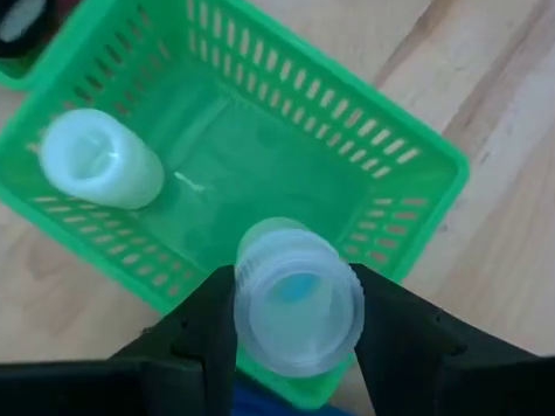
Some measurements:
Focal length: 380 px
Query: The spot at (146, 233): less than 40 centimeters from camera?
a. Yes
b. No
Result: a
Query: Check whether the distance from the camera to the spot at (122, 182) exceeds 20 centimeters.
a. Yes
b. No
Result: b
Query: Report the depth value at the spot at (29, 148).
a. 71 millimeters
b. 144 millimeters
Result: b
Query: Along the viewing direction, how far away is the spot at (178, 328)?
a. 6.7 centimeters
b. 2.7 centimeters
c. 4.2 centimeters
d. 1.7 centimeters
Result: a
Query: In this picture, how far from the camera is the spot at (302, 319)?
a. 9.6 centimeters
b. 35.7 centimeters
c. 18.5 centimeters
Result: a
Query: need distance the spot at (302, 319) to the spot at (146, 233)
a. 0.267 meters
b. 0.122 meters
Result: b
